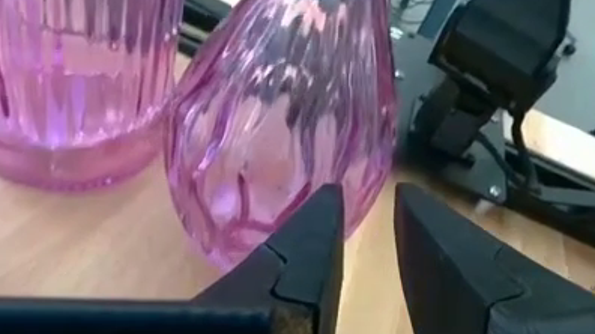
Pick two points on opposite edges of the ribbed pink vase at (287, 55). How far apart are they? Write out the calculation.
Physical size ≈ 4.5 cm
Opposite edges: (199, 52), (391, 60)
Size in pixels = √((391 − 199)² + (60 − 52)²) = 192 px
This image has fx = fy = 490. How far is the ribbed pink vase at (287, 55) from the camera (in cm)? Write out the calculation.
Depth = focal length × physical size / size in pixels = 490 × 4.5 / 192 = 11.5 cm
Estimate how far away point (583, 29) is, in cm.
324.4
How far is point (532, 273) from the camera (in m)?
0.066
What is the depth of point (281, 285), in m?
0.062
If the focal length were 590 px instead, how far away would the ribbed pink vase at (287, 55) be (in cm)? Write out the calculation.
Depth = focal length × physical size / size in pixels = 590 × 4.5 / 192 = 13.8 cm
